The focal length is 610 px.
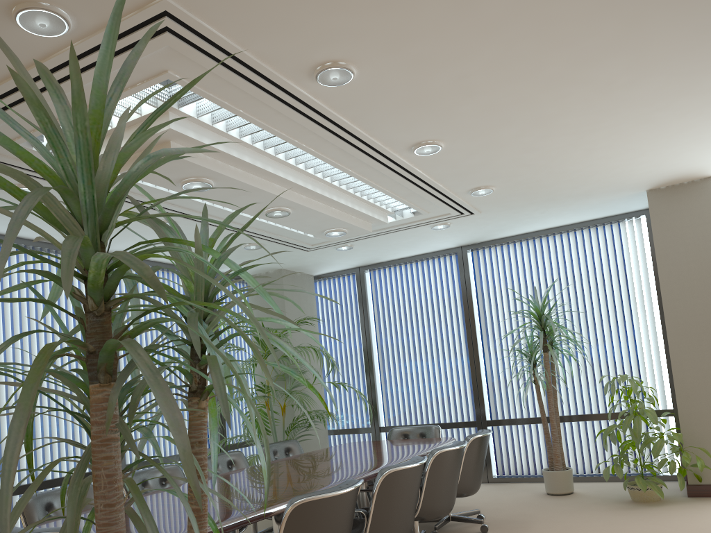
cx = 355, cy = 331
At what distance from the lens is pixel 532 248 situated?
762 cm

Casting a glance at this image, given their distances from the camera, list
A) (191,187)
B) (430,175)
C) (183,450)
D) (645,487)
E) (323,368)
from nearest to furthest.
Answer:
(183,450) < (191,187) < (430,175) < (645,487) < (323,368)

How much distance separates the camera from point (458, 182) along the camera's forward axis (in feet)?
17.5

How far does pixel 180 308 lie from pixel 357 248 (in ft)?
20.9

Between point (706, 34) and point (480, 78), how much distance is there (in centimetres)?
119

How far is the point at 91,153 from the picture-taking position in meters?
0.96

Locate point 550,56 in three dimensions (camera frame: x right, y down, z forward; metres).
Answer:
(1.06, -1.50, 3.33)

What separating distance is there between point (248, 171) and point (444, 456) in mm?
2487

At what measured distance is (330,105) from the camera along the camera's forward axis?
3654 millimetres

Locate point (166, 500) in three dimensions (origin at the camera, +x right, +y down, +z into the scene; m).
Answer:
(-1.23, 1.10, 3.98)

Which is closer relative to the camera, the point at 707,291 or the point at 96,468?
the point at 96,468

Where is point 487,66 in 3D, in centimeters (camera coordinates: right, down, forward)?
(73, -146, 337)

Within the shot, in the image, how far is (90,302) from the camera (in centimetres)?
102

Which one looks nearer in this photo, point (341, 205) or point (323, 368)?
point (341, 205)

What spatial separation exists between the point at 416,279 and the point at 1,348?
742 cm

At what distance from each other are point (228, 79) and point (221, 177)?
100cm

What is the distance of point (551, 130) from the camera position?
4.37m

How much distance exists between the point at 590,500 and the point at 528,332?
2.24 metres

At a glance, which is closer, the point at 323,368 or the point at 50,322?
the point at 50,322

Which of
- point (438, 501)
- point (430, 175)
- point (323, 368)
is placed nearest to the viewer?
point (438, 501)

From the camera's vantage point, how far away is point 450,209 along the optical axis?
610 centimetres

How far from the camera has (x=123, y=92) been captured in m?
3.25

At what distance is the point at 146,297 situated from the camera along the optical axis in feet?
3.78
